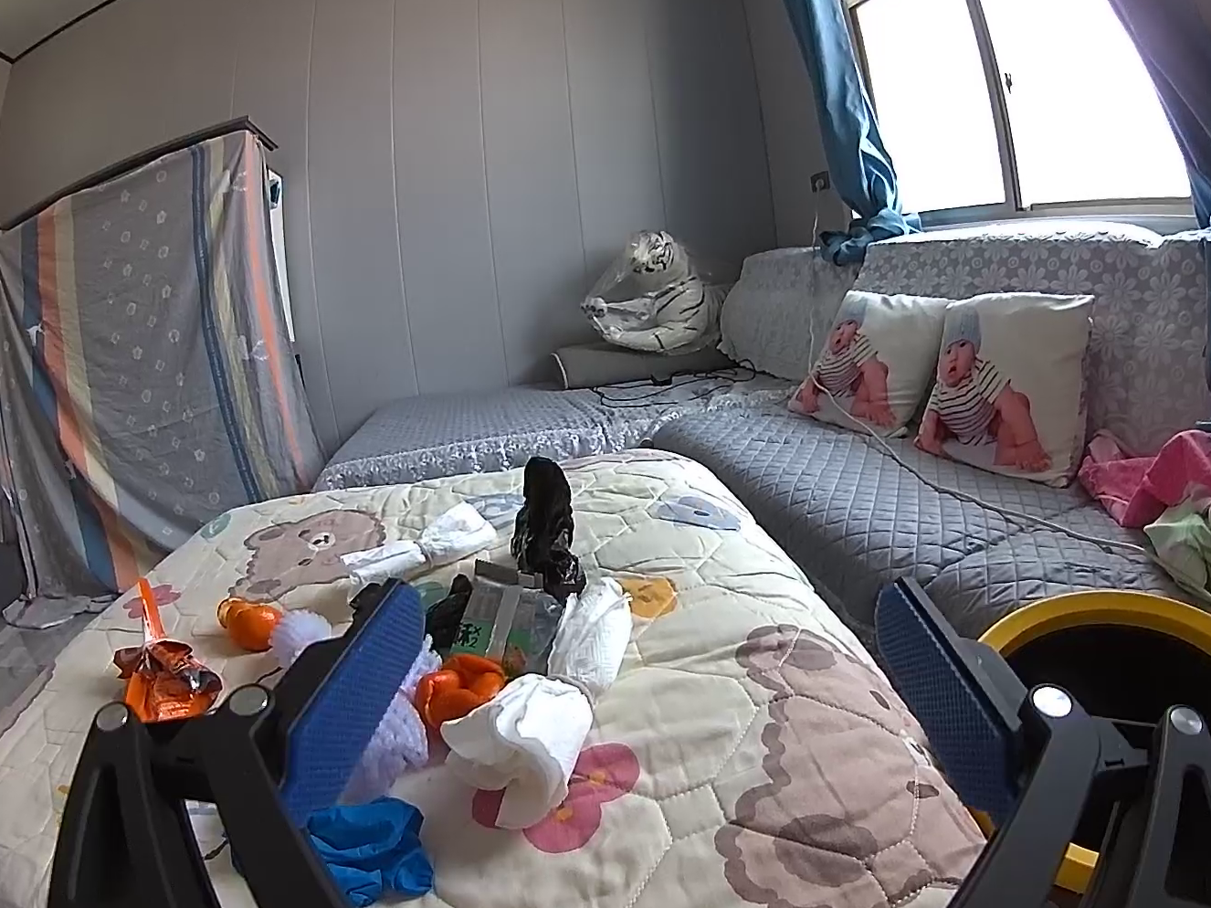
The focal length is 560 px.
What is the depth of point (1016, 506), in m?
0.751
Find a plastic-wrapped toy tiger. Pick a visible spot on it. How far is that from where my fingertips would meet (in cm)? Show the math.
Where the fingertips would meet: pixel (657, 576), depth ~ 12.9 cm
Plastic-wrapped toy tiger: pixel (650, 300), depth ~ 225.2 cm
Ahead = object depth - fingertip depth = 225.2 - 12.9 = 212.3 cm
Right of the fingertips ~ -1.0 cm
Down from the fingertips ~ -53.3 cm
Distance = sqrt(ahead**2 + right**2 + down**2) = sqrt(212.3**2 + (-1.0)**2 + (-53.3)**2) = 218.9 cm
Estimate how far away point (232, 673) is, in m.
0.312
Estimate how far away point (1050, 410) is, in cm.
83.8
